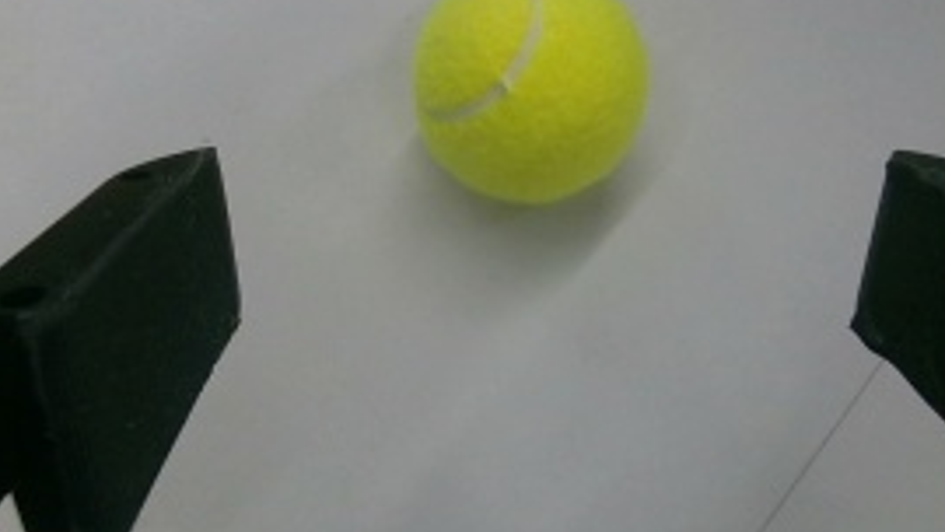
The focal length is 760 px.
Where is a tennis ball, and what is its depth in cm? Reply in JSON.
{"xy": [530, 61], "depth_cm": 18.3}
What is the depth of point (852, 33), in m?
0.276
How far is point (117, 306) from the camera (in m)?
0.074
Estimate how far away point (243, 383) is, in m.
0.203
